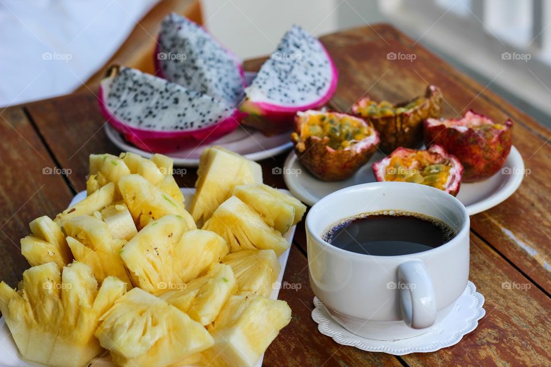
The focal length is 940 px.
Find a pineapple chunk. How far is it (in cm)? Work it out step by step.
Pixel: (171, 254)
Opposite edges: (125, 263), (225, 241)
Size in the image = √((225 − 125)² + (263 − 241)²) = 102 px
True size ≈ 5.6 cm
Distance from the camera = focal length × true size ÷ size in the image = 940 × 5.6 ÷ 102 = 51.6 cm
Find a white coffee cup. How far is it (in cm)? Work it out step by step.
Pixel: (390, 276)
Opposite edges: (308, 261), (468, 266)
Size in the image = √((468 − 308)² + (266 − 261)²) = 160 px
True size ≈ 8.3 cm
Distance from the camera = focal length × true size ÷ size in the image = 940 × 8.3 ÷ 160 = 48.8 cm
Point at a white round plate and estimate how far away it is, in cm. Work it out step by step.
Pixel: (364, 175)
Opposite edges: (284, 179), (519, 184)
Size in the image = √((519 − 284)² + (184 − 179)²) = 235 px
True size ≈ 15.7 cm
Distance from the camera = focal length × true size ÷ size in the image = 940 × 15.7 ÷ 235 = 62.8 cm
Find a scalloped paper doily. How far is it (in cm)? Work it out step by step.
Pixel: (418, 343)
Opposite edges: (322, 333), (485, 312)
Size in the image = √((485 − 322)² + (333 − 312)²) = 164 px
True size ≈ 8.9 cm
Distance from the camera = focal length × true size ÷ size in the image = 940 × 8.9 ÷ 164 = 51.0 cm
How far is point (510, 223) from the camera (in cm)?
60.0
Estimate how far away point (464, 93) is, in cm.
76.8
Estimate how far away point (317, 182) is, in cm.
65.2
